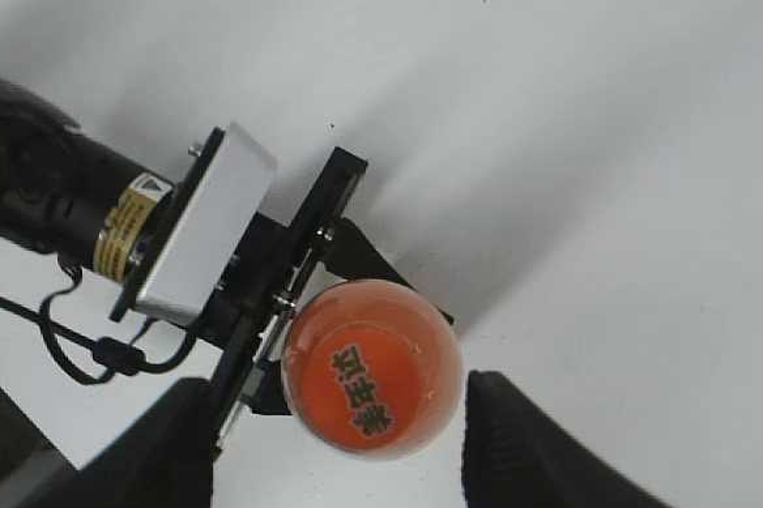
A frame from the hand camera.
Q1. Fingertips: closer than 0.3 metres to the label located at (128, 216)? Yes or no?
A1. yes

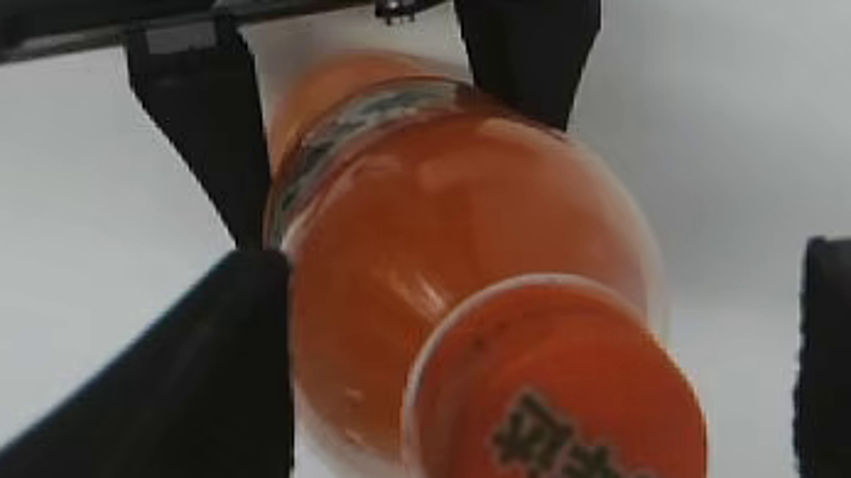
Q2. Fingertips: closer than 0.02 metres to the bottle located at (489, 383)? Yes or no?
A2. yes

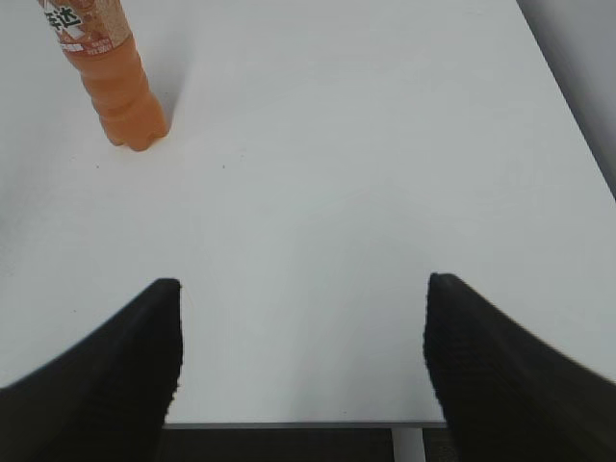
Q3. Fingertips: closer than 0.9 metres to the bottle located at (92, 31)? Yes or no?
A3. yes

